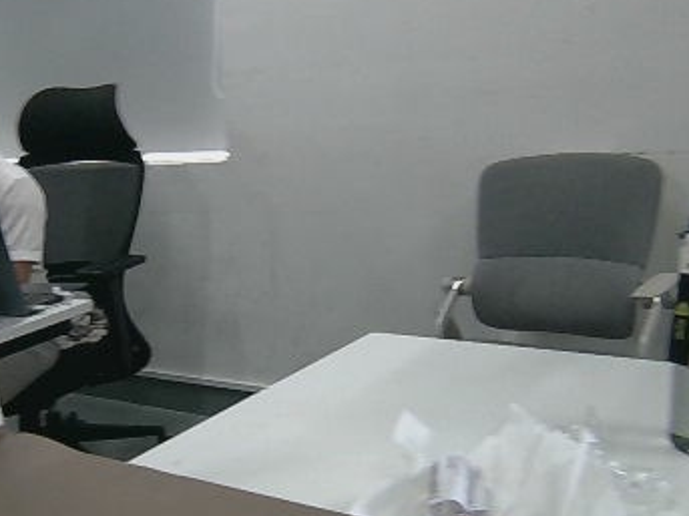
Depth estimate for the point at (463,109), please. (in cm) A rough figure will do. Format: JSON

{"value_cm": 220}

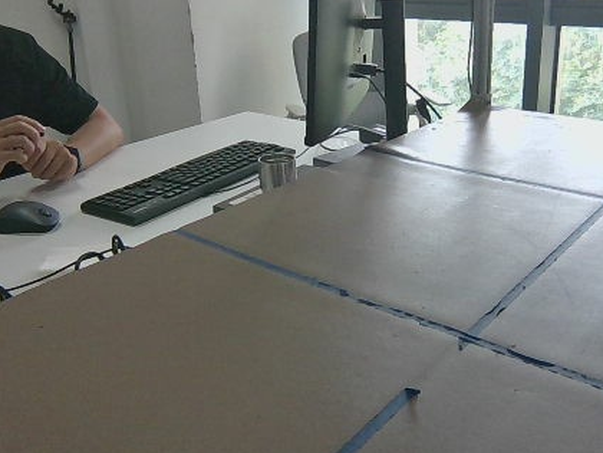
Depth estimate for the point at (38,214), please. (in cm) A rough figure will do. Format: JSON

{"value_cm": 110}

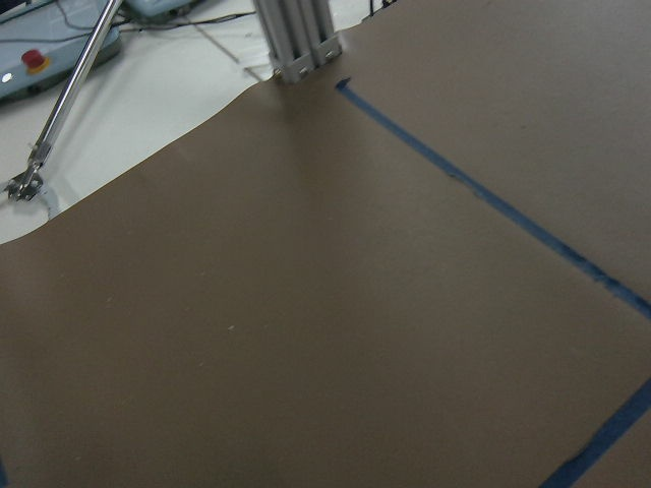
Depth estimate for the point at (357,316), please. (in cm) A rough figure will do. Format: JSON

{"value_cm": 33}

